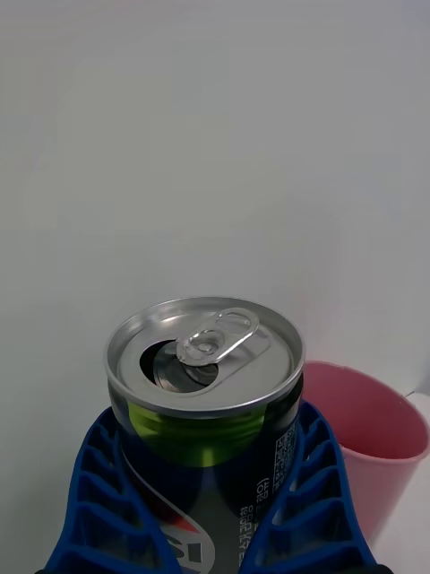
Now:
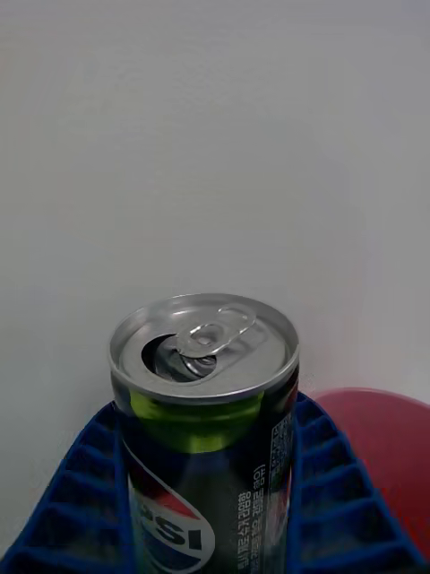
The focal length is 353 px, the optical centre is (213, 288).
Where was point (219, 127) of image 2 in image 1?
[275, 173]
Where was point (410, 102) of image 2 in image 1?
[385, 173]
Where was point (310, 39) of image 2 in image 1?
[332, 129]
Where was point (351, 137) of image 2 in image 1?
[346, 190]
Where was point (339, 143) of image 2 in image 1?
[339, 193]
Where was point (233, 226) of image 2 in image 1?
[270, 233]
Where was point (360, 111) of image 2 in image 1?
[354, 174]
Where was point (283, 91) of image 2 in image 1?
[313, 157]
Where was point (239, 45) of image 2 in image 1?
[294, 128]
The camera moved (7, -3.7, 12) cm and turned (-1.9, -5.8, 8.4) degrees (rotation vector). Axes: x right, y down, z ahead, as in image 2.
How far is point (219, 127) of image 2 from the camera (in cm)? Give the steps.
Same point in image 1: (275, 173)
Lens distortion: small
Without the rotation = (275, 173) rotated by (1.9, 5.8, -8.4) degrees = (294, 147)
Parallax in x = 294 - 219 = 75 px
Pixels from centre = 294 - 213 = 81 px
Depth = (focal length * move right - pixels from centre * move ahead) / parallax = (353 * 7 - 81 * 12) / 75 = (2471 - 972) / 75 = 1499 / 75 = 20.0 cm
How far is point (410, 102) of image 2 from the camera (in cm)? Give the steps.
Same point in image 1: (385, 173)
Lens distortion: small
Without the rotation = (385, 173) rotated by (1.9, 5.8, -8.4) degrees = (413, 125)
Parallax in y = 125 - 102 = 23 px
Pixels from centre = 125 - 288 = -163 px
Depth = (focal length * move down - pixels from centre * move ahead) / parallax = (353 * (-3.7) - (-163) * 12) / 23 = (-1306.1 - (-1956)) / 23 = 649.9 / 23 = 28.3 cm
